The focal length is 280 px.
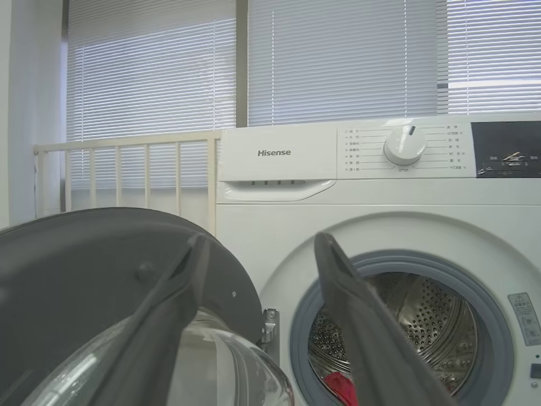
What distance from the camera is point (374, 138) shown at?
42.4 cm

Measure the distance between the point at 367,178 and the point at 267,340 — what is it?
0.294m

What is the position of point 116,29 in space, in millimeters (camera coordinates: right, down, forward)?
(-870, -982, 1532)

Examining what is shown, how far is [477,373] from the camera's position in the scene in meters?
0.416

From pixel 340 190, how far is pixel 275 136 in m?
0.138

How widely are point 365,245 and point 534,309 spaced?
0.248 metres

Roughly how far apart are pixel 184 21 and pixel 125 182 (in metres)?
0.929

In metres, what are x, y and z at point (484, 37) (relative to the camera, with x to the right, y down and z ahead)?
(0.962, -0.746, 1.253)

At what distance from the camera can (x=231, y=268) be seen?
1.086 ft

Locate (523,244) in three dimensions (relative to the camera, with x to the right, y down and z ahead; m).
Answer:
(0.343, 0.056, 0.370)

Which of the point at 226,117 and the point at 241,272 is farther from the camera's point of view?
the point at 226,117

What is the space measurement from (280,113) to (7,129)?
1.256m

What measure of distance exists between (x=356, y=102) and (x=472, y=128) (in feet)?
3.554

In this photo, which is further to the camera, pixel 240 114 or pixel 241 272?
pixel 240 114

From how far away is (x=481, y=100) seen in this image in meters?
1.279

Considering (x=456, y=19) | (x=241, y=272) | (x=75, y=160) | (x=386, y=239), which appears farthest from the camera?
(x=75, y=160)

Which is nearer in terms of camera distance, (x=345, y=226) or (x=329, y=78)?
(x=345, y=226)

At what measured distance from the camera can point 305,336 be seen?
0.441 metres

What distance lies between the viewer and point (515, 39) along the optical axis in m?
1.229

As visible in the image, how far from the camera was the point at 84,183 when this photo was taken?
152.1 cm

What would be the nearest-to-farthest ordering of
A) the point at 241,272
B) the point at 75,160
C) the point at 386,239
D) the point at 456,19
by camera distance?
the point at 241,272
the point at 386,239
the point at 456,19
the point at 75,160

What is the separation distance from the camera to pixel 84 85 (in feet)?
5.182

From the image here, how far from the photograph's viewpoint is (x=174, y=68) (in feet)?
4.982
